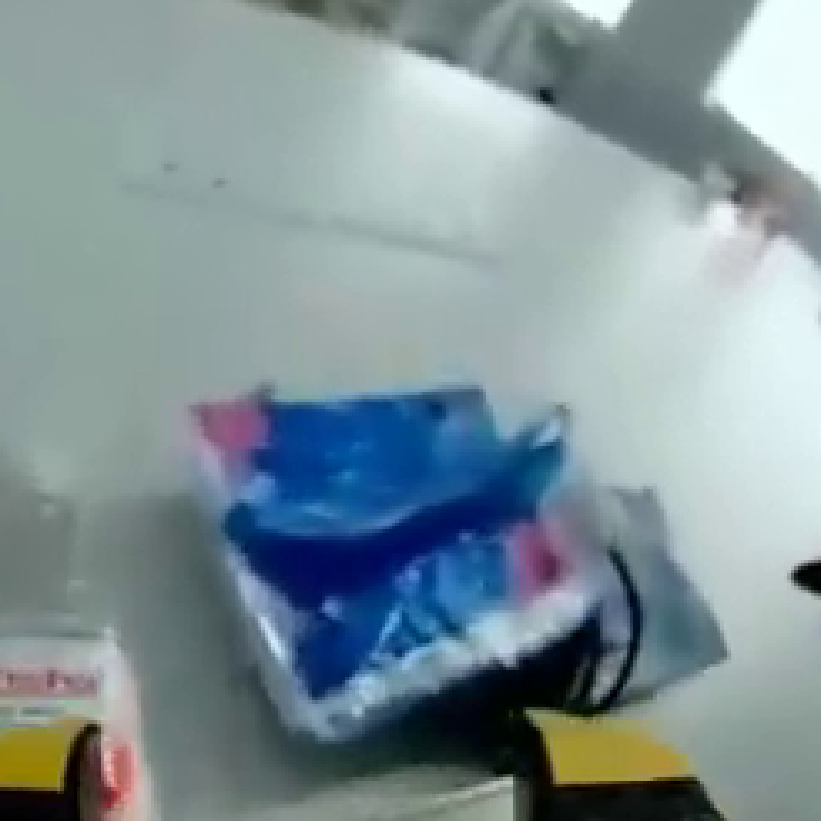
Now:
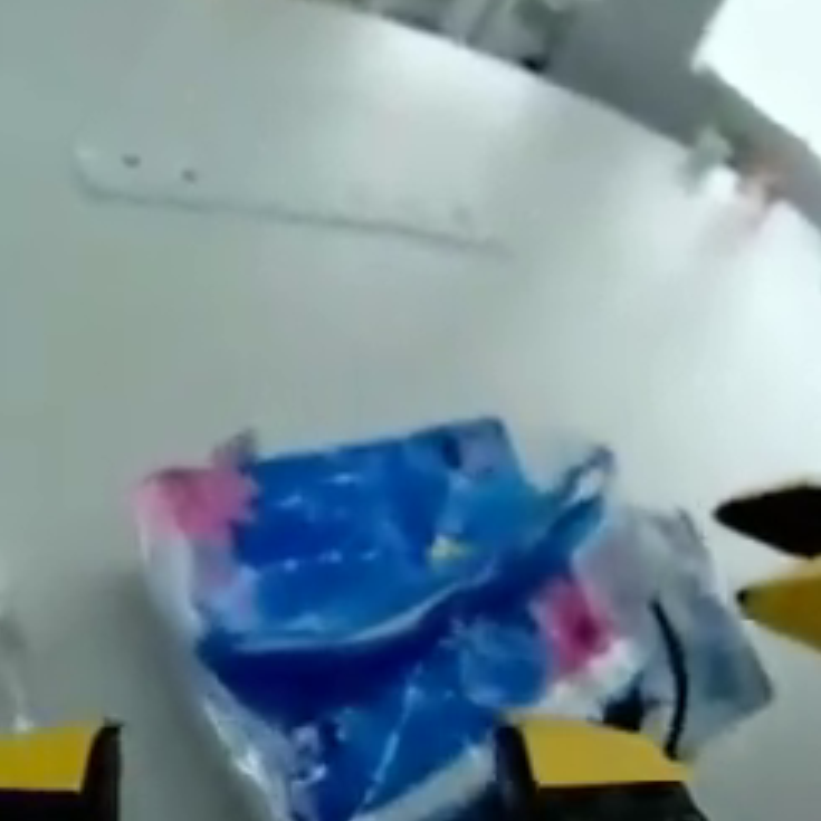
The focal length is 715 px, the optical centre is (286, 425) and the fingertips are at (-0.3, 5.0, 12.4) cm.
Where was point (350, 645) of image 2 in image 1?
[347, 536]
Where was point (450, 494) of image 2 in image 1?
[436, 439]
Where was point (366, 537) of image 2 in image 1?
[365, 465]
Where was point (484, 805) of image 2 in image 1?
[458, 689]
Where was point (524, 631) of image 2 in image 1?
[493, 555]
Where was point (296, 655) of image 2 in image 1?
[304, 541]
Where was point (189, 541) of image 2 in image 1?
[217, 454]
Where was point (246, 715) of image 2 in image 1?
[263, 591]
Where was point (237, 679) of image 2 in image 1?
[258, 554]
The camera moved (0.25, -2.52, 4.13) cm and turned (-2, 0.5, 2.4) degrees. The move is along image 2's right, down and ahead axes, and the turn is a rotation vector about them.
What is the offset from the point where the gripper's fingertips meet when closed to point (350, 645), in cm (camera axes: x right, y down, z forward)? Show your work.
In image 1: (347, 536)
Lens distortion: small
With the camera's turn undone = (347, 536) rotated by (2, -0.5, -2.4) degrees = (344, 508)
Disparity in y = 508 − 645 = -137 px
Pixels from centre = 508 − 425 = 83 px
Depth = (focal length × move down − pixels from centre × move ahead) ÷ disparity = (715 × (-2.52) − 83 × 4.13) ÷ (-137) = (-1801.8 − 342.79) ÷ (-137) = -2144.59 ÷ (-137) = 15.7 cm
Right of the camera ≈ 1.4 cm
Down from the camera ≈ 5.0 cm
Offset = (right, down, depth) − fingertips = (1.4, 5.0, 15.7) − (-0.3, 5.0, 12.4) = (1.7, 0.0, 3.3) cm
Would closing now pinch that exact spot? no
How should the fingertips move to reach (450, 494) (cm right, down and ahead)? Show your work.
In image 1: (436, 439)
Lens distortion: small
With the camera's turn undone = (436, 439) rotated by (2, -0.5, -2.4) degrees = (429, 408)
Disparity in y = 408 − 494 = -86 px
Pixels from centre = 408 − 425 = -17 px
Depth = (focal length × move down − pixels from centre × move ahead) ÷ disparity = (715 × (-2.52) − (-17) × 4.13) ÷ (-86) = (-1801.8 − (-70.21)) ÷ (-86) = -1731.59 ÷ (-86) = 20.1 cm
Right of the camera = (x − centre x) × depth ÷ focal length = (450 − 286) × 20.1 ÷ 715 = 4.6 cm
Down from the camera = (y − centre y) × depth ÷ focal length = (494 − 425) × 20.1 ÷ 715 = 1.9 cm
Offset = (right, down, depth) − fingertips = (4.6, 1.9, 20.1) − (-0.3, 5.0, 12.4) = (4.9, -3.1, 7.7) cm
Would closing now pinch that exact spot? no
